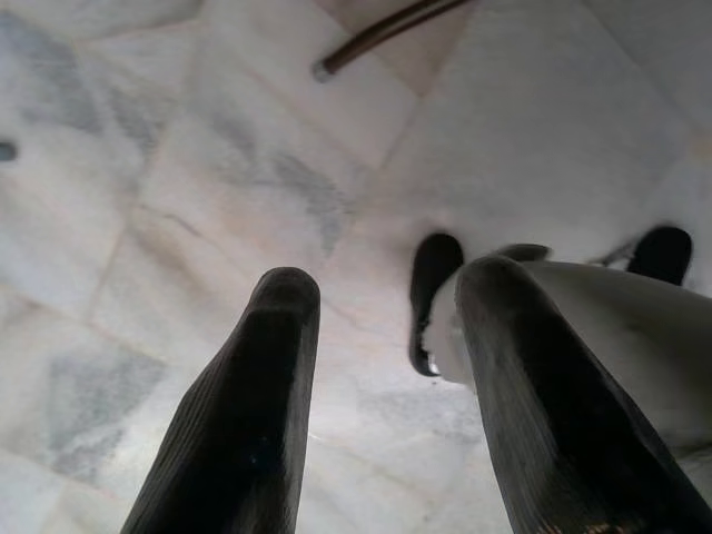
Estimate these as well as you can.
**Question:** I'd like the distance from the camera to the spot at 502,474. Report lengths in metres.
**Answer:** 0.080 m

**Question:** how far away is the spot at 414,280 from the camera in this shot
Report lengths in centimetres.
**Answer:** 62.4 cm

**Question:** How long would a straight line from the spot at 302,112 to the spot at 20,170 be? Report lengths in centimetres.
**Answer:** 41.3 cm

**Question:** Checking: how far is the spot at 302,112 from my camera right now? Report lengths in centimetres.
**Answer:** 60.6 cm

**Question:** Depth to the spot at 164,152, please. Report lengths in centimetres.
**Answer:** 62.4 cm

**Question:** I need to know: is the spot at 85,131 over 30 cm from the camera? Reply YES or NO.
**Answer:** YES

